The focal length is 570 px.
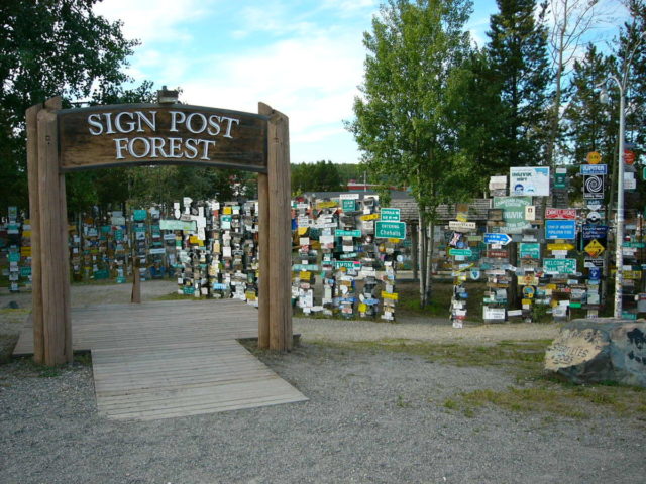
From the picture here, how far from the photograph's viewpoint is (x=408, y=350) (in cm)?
907

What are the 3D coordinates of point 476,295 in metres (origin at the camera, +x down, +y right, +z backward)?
(1.89, 5.40, -20.08)

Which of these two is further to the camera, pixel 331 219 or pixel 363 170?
pixel 363 170

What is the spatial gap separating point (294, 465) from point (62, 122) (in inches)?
199

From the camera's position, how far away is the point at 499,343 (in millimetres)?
10266

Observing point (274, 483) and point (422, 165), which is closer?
point (274, 483)

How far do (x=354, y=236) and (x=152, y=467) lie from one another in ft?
34.9

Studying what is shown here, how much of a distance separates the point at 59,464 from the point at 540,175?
12.2 m

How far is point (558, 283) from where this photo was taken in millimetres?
14492

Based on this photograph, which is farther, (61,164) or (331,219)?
(331,219)

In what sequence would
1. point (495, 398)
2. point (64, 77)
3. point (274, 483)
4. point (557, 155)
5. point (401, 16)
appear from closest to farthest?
point (274, 483) < point (495, 398) < point (64, 77) < point (401, 16) < point (557, 155)

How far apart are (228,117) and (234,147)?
404mm

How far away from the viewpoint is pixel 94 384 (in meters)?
6.28

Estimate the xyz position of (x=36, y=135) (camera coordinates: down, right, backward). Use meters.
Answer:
(-1.27, -3.41, -6.81)

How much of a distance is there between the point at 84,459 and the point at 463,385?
4126 millimetres

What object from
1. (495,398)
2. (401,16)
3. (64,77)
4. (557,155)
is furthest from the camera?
(557,155)

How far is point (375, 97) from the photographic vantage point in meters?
17.9

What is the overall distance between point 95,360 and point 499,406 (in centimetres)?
478

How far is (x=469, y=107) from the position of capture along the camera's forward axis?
58.9 ft

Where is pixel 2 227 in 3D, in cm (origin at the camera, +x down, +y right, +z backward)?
(-54, -1188, -2122)

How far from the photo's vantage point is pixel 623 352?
21.8 ft

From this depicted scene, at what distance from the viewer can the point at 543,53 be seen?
20062 mm

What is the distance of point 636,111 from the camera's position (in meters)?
19.5
